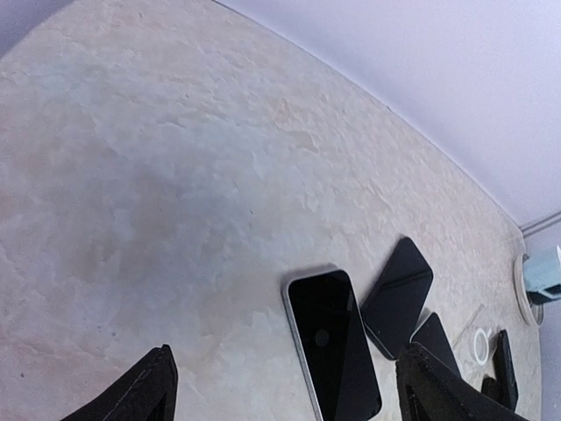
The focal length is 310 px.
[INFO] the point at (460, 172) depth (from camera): 0.573 m
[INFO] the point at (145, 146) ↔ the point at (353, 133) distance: 0.271 m
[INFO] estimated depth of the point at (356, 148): 0.388 m
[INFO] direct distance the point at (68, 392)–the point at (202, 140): 0.228 m
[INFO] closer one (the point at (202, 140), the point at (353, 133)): The point at (202, 140)
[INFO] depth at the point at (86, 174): 0.200 m
